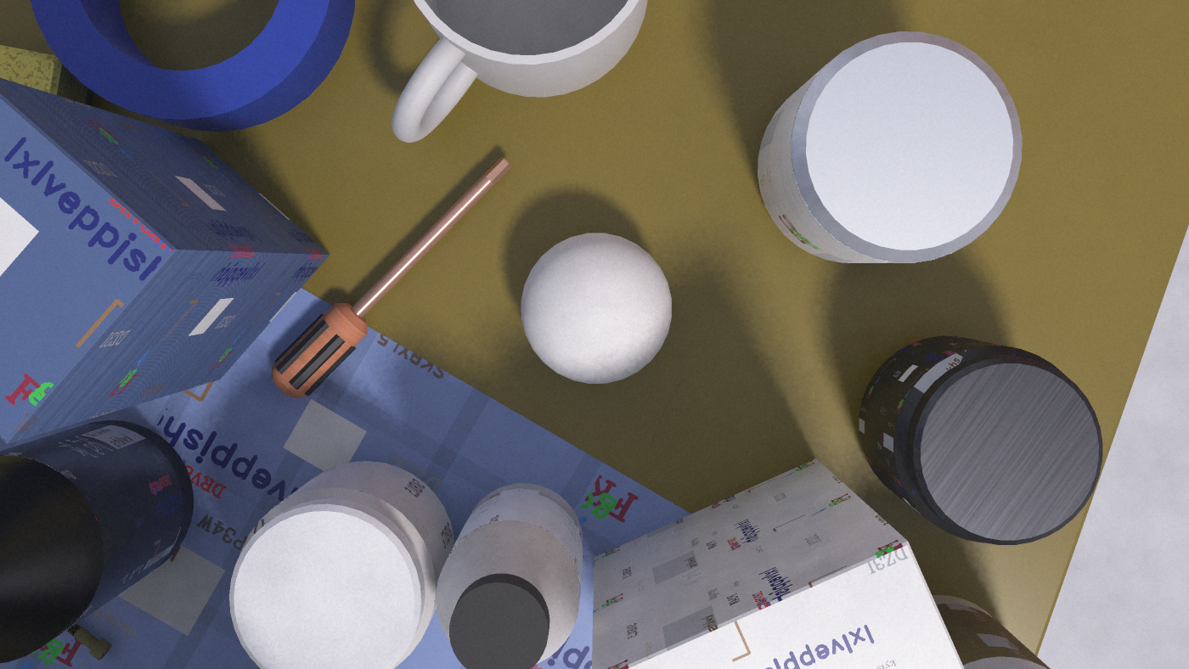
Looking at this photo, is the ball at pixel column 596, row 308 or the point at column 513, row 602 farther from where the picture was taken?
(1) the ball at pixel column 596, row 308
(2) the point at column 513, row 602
1
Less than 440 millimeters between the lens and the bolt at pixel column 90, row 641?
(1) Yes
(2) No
2
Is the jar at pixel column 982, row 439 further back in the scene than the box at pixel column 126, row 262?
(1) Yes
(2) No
1
